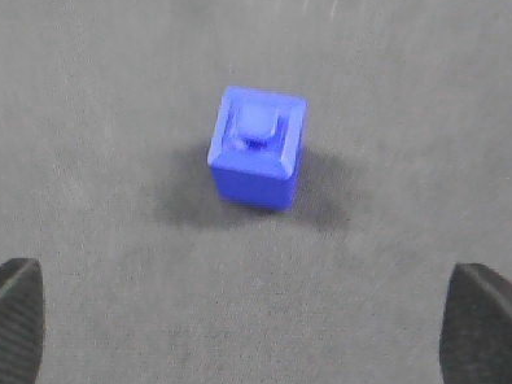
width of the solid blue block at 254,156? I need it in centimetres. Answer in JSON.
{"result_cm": 4.7}
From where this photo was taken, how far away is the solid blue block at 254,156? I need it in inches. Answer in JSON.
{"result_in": 13.1}
